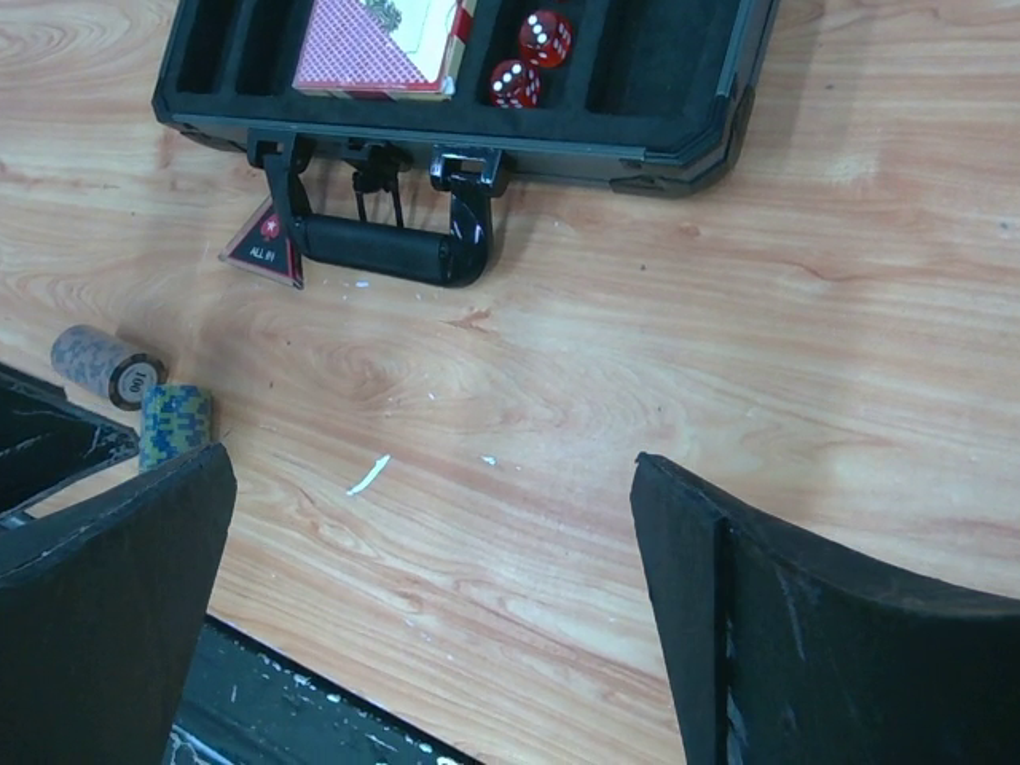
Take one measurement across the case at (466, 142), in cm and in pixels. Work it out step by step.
True size ≈ 10.5 cm
Edge pixels: (466, 50), (466, 282)
Apparent size = 282 - 50 = 232 px
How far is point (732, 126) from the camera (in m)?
0.264
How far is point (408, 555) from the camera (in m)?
0.350
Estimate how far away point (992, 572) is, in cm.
23.9
